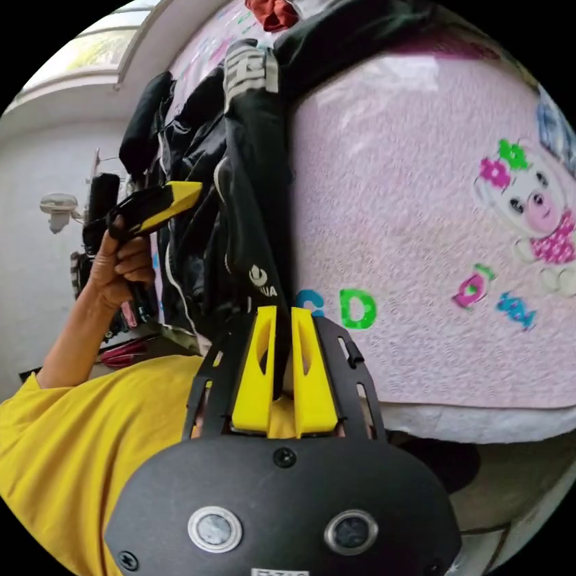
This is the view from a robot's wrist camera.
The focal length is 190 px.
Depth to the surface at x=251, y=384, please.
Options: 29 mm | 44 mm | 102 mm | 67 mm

67 mm

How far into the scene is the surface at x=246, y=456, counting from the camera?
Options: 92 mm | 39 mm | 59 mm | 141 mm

39 mm

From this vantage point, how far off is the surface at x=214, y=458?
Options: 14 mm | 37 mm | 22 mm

37 mm

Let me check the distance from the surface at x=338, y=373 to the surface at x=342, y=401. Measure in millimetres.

13 mm

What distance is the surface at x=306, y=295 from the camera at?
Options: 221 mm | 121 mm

221 mm

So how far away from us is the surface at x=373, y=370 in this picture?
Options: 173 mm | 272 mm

173 mm

